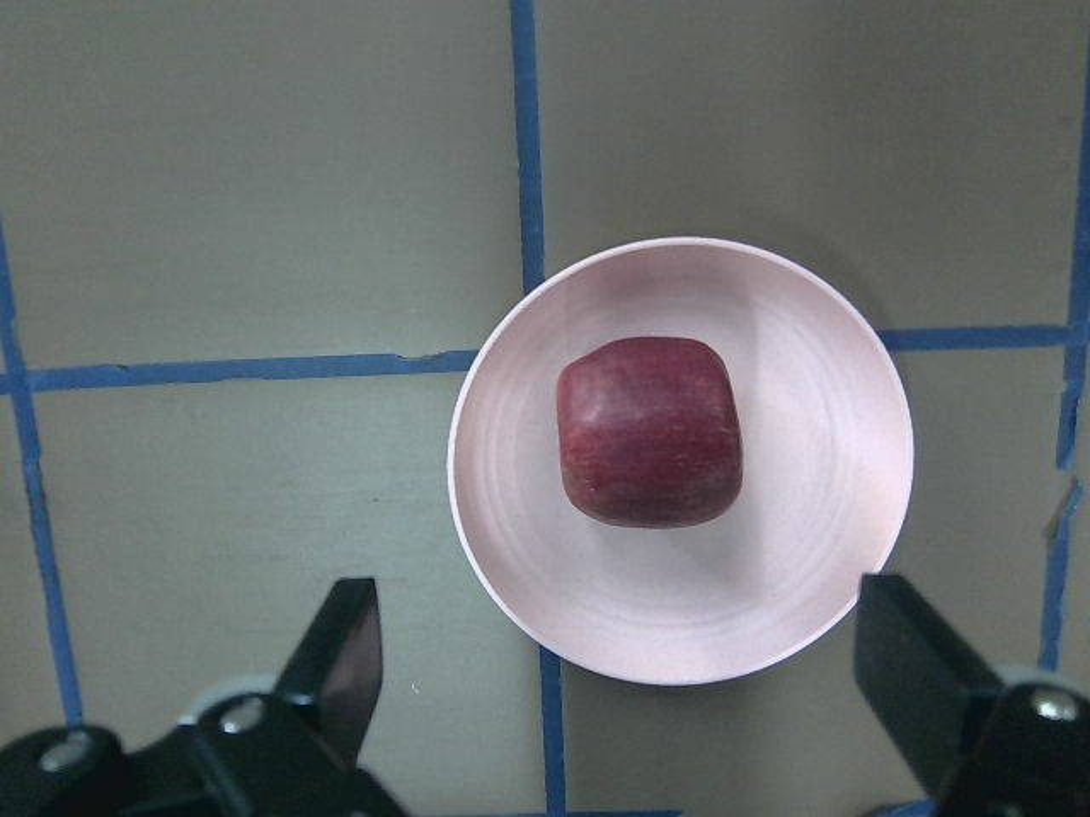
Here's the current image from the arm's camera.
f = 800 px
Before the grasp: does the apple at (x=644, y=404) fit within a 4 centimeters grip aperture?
no
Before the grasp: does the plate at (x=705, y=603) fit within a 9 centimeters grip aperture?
no
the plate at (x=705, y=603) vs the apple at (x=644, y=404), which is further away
the plate
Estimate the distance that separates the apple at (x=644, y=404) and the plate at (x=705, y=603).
13 centimeters
